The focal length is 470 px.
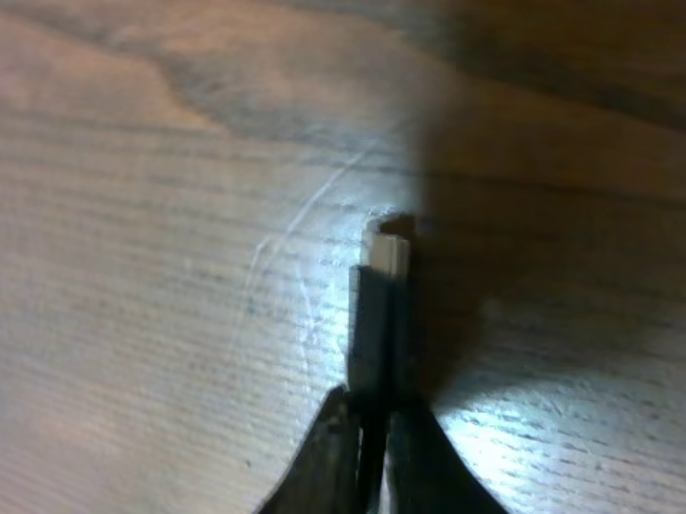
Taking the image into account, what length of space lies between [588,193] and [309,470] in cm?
5.7

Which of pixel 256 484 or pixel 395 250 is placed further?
pixel 256 484

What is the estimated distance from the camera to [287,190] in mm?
84

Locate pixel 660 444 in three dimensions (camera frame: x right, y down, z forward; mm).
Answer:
(56, 33, 79)

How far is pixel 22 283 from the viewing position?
0.12 meters

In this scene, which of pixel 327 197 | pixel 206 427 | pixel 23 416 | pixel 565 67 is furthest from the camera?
pixel 23 416

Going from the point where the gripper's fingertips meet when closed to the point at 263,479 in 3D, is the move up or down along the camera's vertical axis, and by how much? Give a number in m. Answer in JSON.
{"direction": "down", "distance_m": 0.025}

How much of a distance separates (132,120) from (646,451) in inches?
4.47

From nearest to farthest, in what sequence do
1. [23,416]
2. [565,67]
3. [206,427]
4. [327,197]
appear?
[565,67] → [327,197] → [206,427] → [23,416]

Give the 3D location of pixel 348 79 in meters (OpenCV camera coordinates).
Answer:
(0.001, -0.028, 0.072)

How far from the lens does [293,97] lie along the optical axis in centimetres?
7.6

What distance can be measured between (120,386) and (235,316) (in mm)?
51

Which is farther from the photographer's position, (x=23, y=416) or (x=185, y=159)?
(x=23, y=416)

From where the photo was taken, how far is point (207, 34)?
77mm

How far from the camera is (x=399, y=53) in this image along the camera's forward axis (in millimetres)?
68

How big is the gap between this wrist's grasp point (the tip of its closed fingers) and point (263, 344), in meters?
0.03

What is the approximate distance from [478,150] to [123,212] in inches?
2.94

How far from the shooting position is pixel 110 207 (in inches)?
4.00

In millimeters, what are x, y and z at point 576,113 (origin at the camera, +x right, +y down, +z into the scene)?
(32, -20, 63)

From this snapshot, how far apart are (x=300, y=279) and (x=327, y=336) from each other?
1.4 centimetres

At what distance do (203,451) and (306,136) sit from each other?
0.10 meters

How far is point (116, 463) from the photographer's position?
149 millimetres

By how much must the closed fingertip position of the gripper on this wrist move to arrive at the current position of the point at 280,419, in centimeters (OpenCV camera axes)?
(-1.8, 0.5, 1.7)

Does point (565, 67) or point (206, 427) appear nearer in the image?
point (565, 67)

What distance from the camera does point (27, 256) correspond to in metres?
0.12

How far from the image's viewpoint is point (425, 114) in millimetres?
70

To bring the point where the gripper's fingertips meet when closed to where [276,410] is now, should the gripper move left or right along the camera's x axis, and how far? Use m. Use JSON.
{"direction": "left", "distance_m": 0.019}
